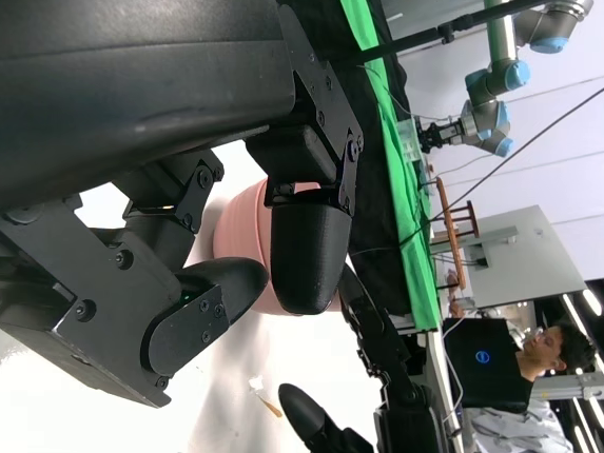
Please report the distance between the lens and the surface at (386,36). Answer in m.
Somewhere near 1.341 m.
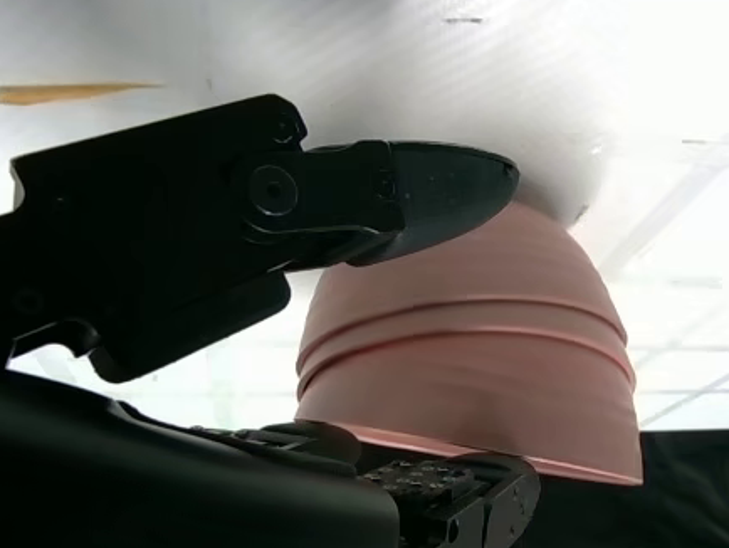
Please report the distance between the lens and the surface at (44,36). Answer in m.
Somewhere near 0.184 m.
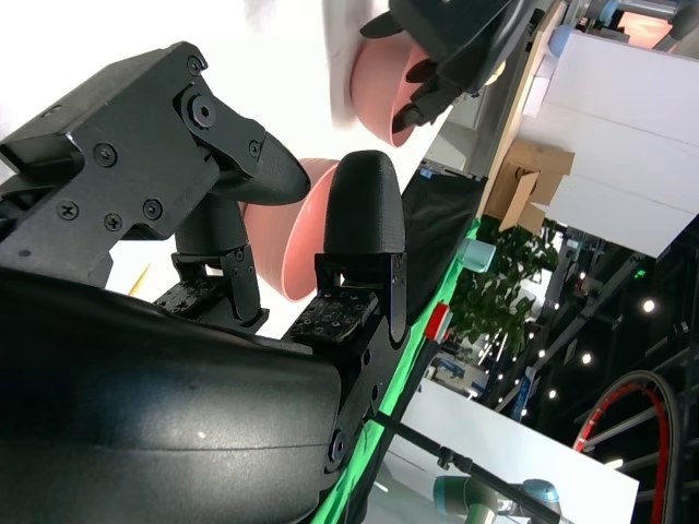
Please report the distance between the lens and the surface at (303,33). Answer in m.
Somewhere near 0.322 m.
